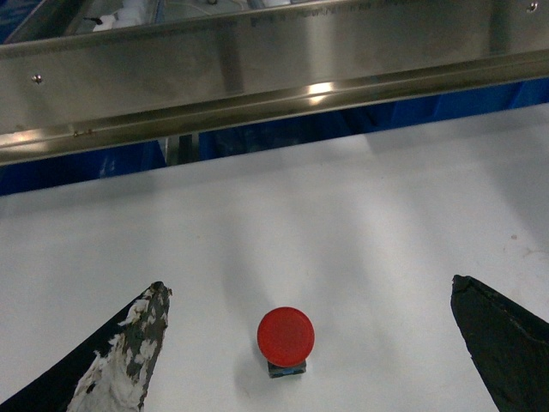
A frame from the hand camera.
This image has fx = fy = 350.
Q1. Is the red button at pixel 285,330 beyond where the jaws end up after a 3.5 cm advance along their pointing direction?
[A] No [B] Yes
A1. B

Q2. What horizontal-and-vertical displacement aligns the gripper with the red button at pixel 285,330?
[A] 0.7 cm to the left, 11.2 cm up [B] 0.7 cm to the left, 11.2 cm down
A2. B

